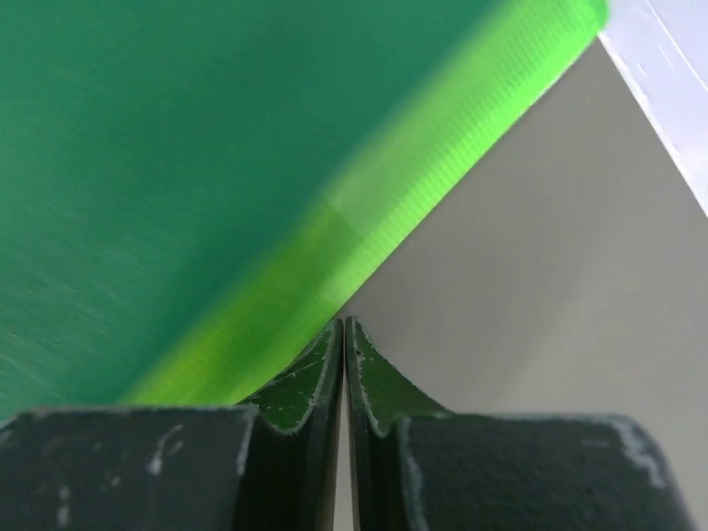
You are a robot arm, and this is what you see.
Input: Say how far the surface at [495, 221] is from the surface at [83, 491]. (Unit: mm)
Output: 162 millimetres.
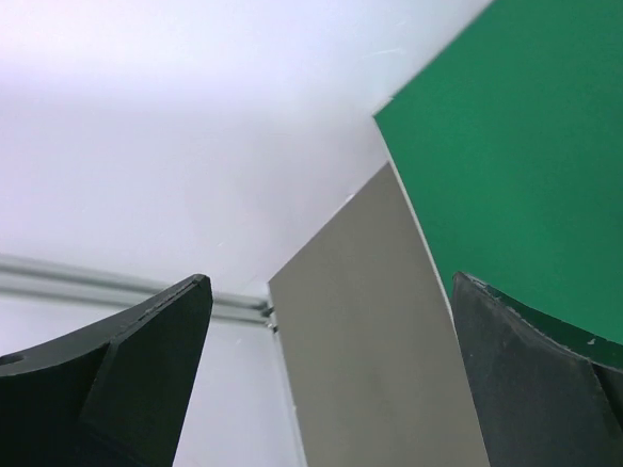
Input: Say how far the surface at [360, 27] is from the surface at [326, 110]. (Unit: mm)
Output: 78 millimetres.
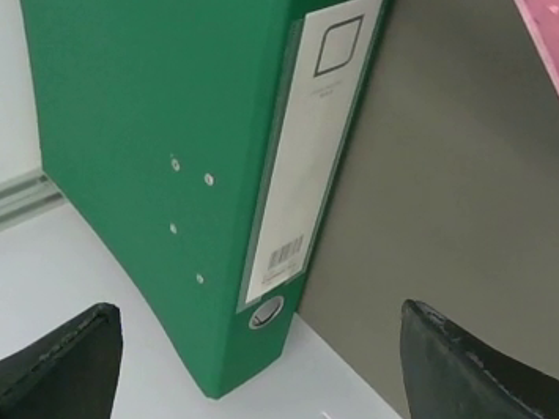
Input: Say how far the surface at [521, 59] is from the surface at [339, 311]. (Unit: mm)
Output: 215 millimetres.
